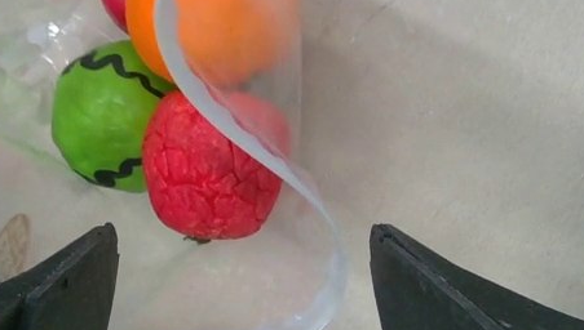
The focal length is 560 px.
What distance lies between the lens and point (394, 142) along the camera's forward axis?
295 mm

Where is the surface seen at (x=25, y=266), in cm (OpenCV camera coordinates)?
(-18.9, 7.2, 38.5)

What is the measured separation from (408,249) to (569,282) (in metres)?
0.178

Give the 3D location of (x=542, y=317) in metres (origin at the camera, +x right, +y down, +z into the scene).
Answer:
(0.037, 0.023, 0.087)

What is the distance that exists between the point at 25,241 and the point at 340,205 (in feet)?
0.756

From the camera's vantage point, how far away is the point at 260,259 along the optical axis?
0.320m

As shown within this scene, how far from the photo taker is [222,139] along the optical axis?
8.54 inches

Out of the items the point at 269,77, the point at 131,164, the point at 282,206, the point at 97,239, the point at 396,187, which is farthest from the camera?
the point at 282,206

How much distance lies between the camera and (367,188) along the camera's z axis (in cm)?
30.0

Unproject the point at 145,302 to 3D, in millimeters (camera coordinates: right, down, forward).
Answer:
(-92, 86, 347)

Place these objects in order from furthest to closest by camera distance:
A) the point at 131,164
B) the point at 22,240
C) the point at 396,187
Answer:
the point at 22,240 > the point at 396,187 > the point at 131,164

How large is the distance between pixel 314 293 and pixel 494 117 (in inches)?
5.10

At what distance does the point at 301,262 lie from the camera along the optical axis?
312mm

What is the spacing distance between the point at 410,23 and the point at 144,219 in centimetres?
19.6

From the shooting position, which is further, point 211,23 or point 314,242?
point 314,242

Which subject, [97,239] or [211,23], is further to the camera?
[211,23]

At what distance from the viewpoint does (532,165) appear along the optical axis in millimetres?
272

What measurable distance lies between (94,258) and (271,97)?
0.457 feet

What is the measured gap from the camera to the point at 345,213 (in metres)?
0.304

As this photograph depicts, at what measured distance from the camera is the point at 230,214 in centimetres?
22.5

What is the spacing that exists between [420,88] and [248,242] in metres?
0.128

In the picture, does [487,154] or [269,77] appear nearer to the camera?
[269,77]

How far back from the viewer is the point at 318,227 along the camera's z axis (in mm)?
309
